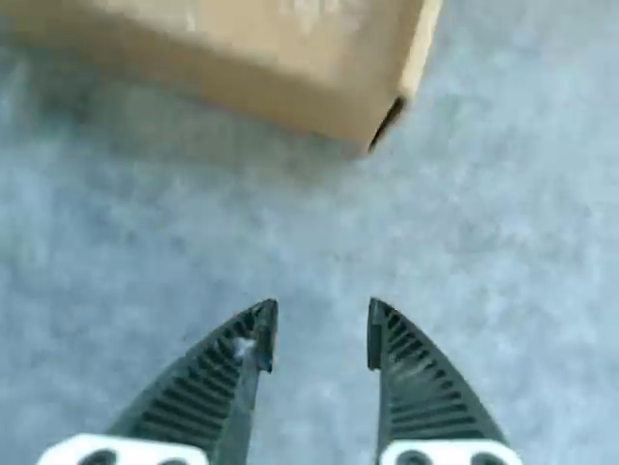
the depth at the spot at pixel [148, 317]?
13.9 centimeters.
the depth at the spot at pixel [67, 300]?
13.7 centimeters.
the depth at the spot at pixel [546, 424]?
15.0 centimeters.
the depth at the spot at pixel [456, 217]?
16.3 centimeters.
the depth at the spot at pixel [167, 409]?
8.3 centimeters.
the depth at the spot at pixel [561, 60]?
18.8 centimeters.
